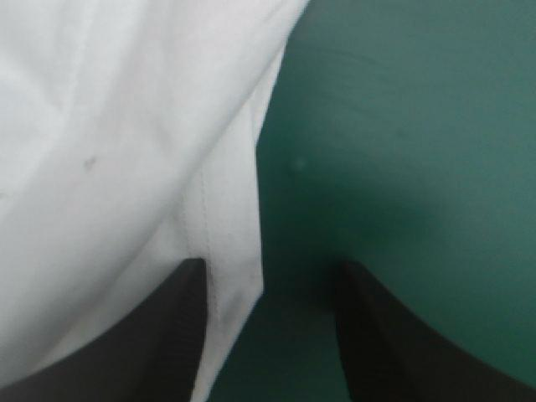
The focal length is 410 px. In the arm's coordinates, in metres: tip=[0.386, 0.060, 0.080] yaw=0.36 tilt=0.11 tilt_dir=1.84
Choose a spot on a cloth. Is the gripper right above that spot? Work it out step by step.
Cloth: at (135, 100)
Spot straight below the gripper: (271, 289)
Offset right in the picture ≈ -0.036 m
Offset up in the picture ≈ 0.054 m
Picture right, in the arm's axes = (cos(yaw), sin(yaw)) = (cos(0.36), sin(0.36)) = (0.936, 0.352)
Picture up, in the arm's axes = (-sin(yaw), cos(yaw)) = (-0.352, 0.936)
Move = offset right × picture right + offset up × picture up = -0.036 × (0.936, 0.352) + 0.054 × (-0.352, 0.936) = (-0.053, 0.038) m
Goal = tip + move = (0.386, 0.060) + (-0.053, 0.038) = (0.333, 0.098) m
Distance to move = √((-0.053)² + 0.038²) = 0.065 m
Lined up (within 0.02 m)? 0.065 ≥ 0.02, so no
